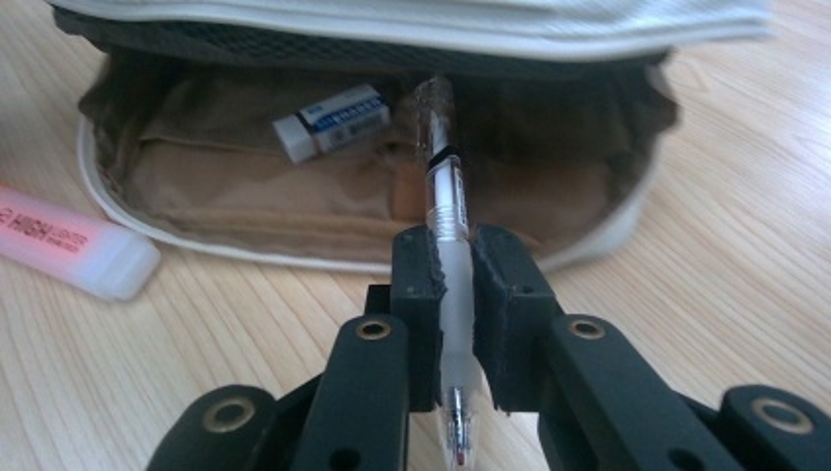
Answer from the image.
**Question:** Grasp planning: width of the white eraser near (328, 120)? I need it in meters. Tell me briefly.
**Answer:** The physical width of the white eraser near (328, 120) comes out to 0.020 meters.

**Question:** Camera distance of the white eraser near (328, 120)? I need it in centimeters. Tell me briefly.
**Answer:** The camera sees the white eraser near (328, 120) at a depth of 17.2 centimeters.

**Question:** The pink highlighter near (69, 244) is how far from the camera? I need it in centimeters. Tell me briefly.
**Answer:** Seen from the camera, the pink highlighter near (69, 244) lies at a depth of 15.1 centimeters.

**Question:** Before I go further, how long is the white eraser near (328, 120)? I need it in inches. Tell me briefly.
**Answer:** The longest measurement of the white eraser near (328, 120) is around 1.8 inches.

